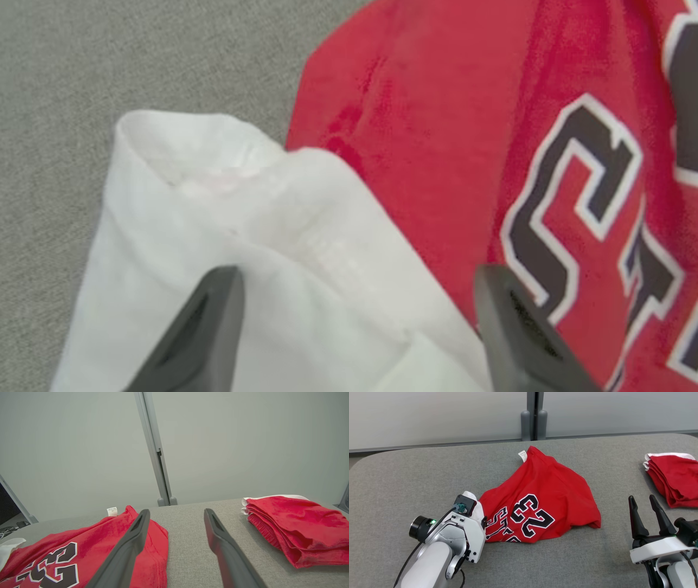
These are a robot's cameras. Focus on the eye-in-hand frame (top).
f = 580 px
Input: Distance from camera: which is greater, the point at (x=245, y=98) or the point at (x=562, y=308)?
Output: point at (x=245, y=98)
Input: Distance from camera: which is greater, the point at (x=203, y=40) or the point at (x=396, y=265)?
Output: point at (x=203, y=40)
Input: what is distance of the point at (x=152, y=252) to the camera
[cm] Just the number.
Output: 11.9
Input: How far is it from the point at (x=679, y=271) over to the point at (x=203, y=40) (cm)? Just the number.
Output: 18.0
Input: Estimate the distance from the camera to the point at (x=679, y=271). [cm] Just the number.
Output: 11.7
